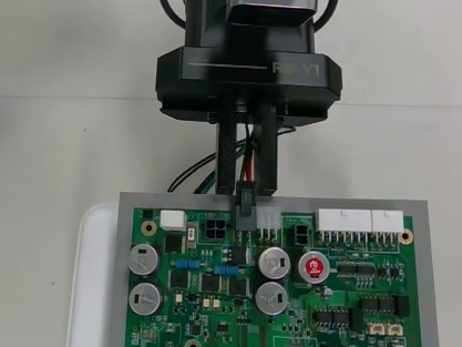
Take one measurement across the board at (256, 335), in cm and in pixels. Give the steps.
Physical span ~ 16.8 cm
Edge pixels: (127, 328), (420, 345)
Span in the image = sqrt((420 - 127)**2 + (345 - 328)**2) = 293 px
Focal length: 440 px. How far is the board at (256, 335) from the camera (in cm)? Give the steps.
Distance = focal length * physical span / span in the image = 440 * 16.8 / 293 = 25.2 cm
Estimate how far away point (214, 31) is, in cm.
27.0
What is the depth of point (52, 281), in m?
0.415
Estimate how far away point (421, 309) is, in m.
0.249
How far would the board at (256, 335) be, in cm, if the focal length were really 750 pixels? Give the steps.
Distance = focal length * physical span / span in the image = 750 * 16.8 / 293 = 43.0 cm
